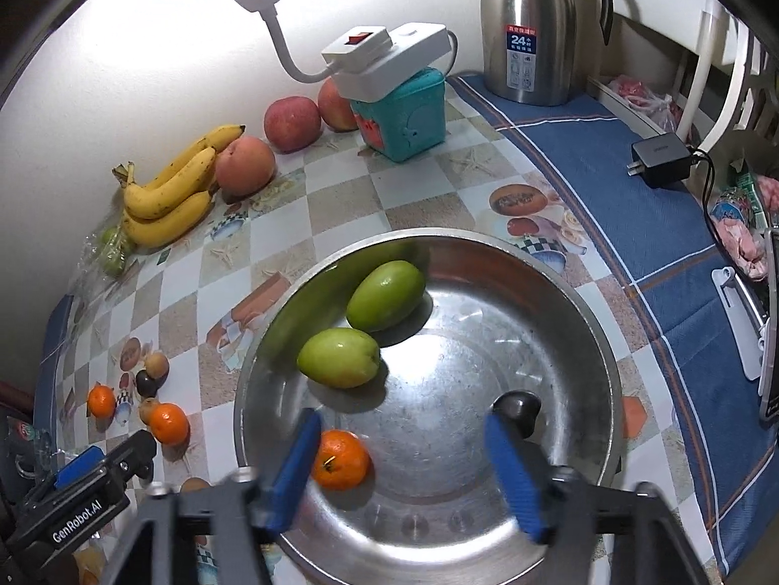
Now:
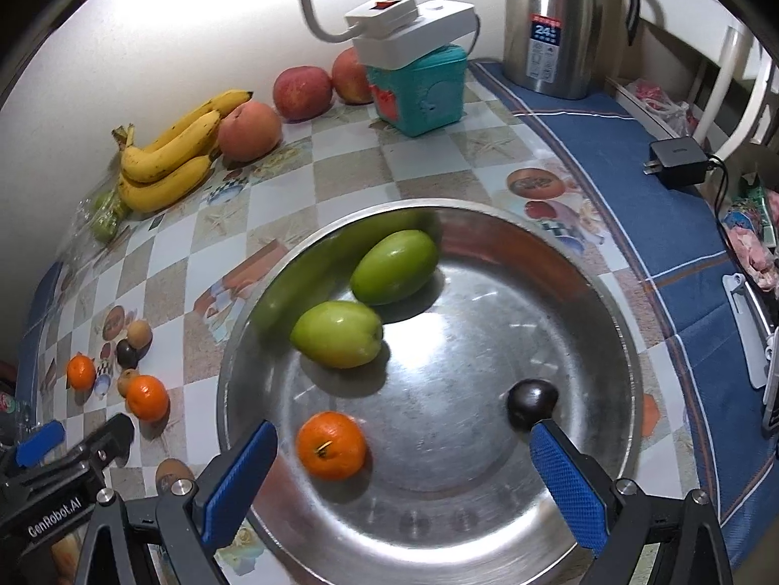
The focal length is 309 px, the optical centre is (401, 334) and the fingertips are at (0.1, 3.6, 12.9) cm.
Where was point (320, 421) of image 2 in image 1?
[326, 439]
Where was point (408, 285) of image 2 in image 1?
[399, 312]
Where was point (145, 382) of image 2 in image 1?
[166, 410]
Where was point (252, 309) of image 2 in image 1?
[261, 339]
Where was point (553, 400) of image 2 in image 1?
[535, 409]
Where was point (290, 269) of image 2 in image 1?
[293, 301]
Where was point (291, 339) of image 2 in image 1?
[298, 365]
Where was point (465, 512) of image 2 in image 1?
[460, 515]
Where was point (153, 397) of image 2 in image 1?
[174, 422]
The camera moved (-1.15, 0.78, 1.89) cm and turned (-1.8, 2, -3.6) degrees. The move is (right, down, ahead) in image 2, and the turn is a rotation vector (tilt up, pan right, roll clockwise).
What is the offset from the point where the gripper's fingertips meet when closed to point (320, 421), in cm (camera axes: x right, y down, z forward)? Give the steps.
Same point in image 1: (326, 439)
Lens distortion: too large to triangulate
Depth ≈ 14.8 cm
Right of the camera ≈ -4.1 cm
Down from the camera ≈ 4.4 cm
Offset = (right, down, depth) - fingertips = (-4.1, 4.4, 14.8) - (0.1, 3.6, 12.9) = (-4.2, 0.8, 1.9) cm
Would the fingertips close on that exact spot? no
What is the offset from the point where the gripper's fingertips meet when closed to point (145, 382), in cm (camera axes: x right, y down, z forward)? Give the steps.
Same point in image 1: (166, 410)
Lens distortion: too large to triangulate
Depth ≈ 17.1 cm
Right of the camera ≈ -19.2 cm
Down from the camera ≈ 3.6 cm
Offset = (right, down, depth) - fingertips = (-19.2, 3.6, 17.1) - (0.1, 3.6, 12.9) = (-19.3, 0.0, 4.2) cm
Would the fingertips close on that exact spot? no
